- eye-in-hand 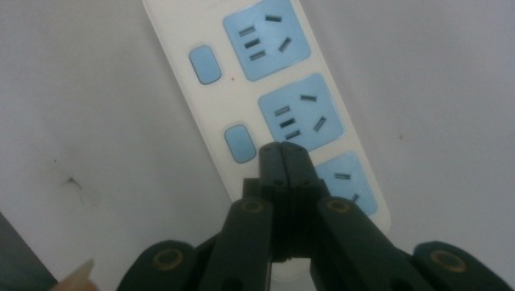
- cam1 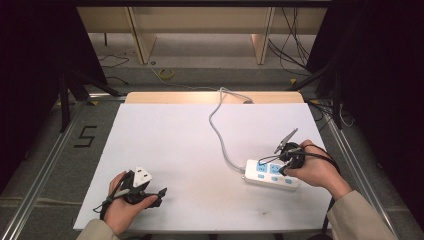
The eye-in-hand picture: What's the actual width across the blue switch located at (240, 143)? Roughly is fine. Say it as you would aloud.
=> One centimetre.
